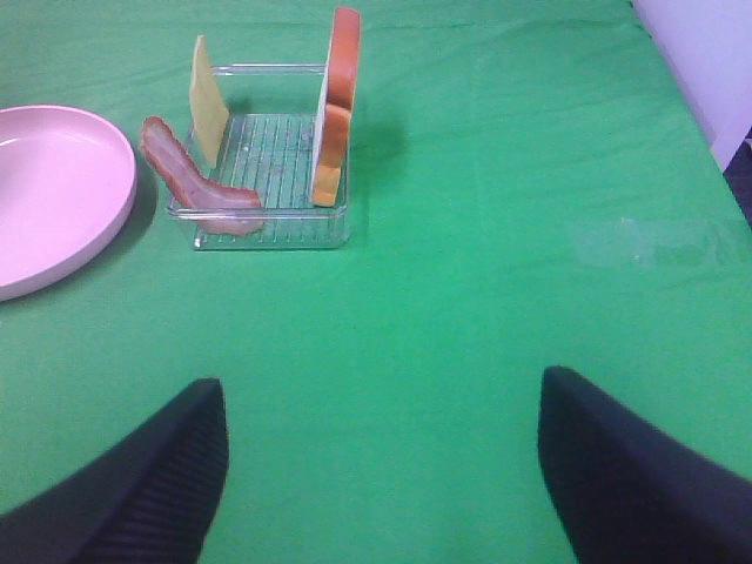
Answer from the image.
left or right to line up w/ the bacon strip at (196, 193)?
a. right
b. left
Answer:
b. left
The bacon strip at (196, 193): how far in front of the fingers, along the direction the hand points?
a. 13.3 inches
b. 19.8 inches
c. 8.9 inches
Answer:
a. 13.3 inches
